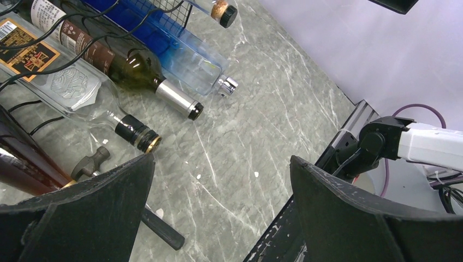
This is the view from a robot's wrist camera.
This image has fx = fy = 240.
Would a small leftward step of the gripper, as seen by the wrist camera, shrink its side-to-side gap to the black cap near [196, 111]?
A. no
B. yes
-> B
In the picture, is moving to the black handle from the centre a move towards or away from the left edge?
A. towards
B. away from
-> A
To get the black handle closer to the gripper, should someone slide it right or left in the camera image?
A. right
B. left
-> A
